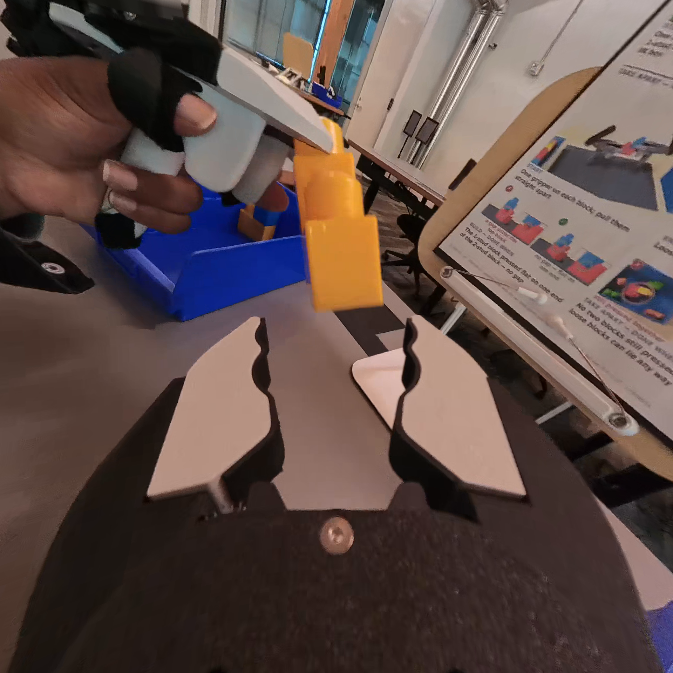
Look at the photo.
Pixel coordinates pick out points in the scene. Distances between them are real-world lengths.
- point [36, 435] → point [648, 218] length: 19.9 inches
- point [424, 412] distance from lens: 3.1 inches
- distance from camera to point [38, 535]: 6.8 inches
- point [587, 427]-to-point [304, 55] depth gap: 22.8 inches
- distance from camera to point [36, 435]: 8.2 inches
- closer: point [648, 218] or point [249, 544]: point [249, 544]
